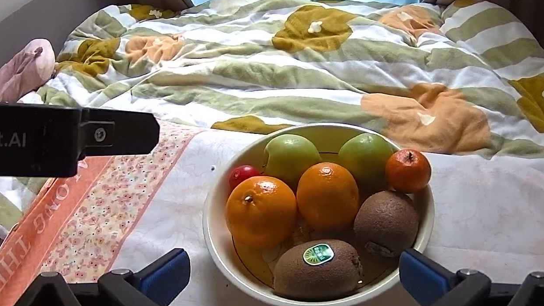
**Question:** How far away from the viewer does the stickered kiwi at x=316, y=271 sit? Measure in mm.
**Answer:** It's about 223 millimetres away.

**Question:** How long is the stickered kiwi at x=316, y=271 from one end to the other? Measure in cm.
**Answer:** My estimate is 6.7 centimetres.

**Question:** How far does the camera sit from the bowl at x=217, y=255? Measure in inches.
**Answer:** Its depth is about 9.9 inches.

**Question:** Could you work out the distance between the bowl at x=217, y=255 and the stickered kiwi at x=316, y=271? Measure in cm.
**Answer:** Approximately 8.2 centimetres.

